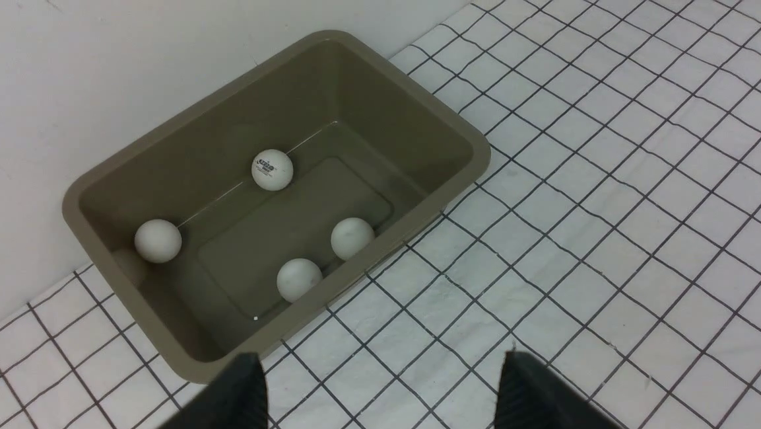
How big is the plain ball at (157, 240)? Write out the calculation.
Real size ≈ 4.0 cm
Opposite edges: (137, 251), (178, 230)
Size in the image = sqrt((178 - 137)^2 + (251 - 230)^2) = 46 px
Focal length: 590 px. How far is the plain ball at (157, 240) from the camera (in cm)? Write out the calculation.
Distance from the camera = focal length * real size / size in the image = 590 * 4.0 / 46 = 51.3 cm
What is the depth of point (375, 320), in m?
0.516
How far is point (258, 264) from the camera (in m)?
0.554
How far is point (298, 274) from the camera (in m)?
0.513
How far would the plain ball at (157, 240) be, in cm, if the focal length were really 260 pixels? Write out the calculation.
Distance from the camera = focal length * real size / size in the image = 260 * 4.0 / 46 = 22.6 cm
